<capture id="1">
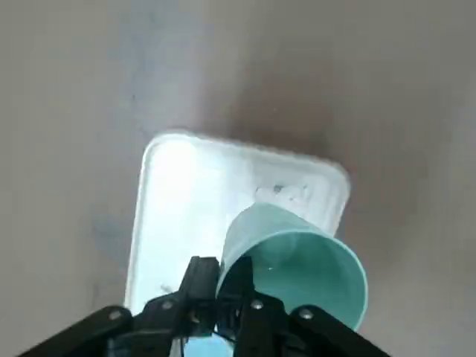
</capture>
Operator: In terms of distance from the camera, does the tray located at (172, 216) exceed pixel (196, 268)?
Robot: Yes.
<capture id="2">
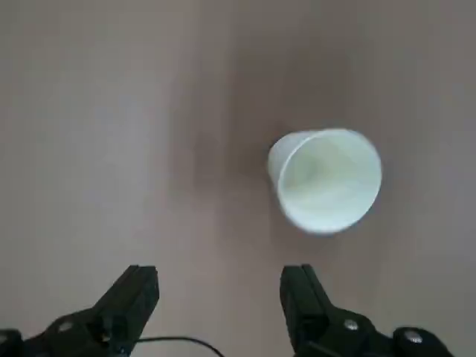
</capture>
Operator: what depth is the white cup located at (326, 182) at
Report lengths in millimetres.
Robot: Roughly 267mm.
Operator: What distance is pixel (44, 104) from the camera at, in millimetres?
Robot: About 240mm from the camera.
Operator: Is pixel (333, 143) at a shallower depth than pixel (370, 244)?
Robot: Yes.
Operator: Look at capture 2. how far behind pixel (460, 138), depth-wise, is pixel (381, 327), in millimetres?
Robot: 50mm behind.
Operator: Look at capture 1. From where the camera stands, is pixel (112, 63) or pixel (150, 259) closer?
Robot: pixel (112, 63)
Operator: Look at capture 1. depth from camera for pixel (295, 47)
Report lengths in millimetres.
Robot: I'd say 274mm.
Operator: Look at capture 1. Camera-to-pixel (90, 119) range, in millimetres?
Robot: Looks like 285mm.
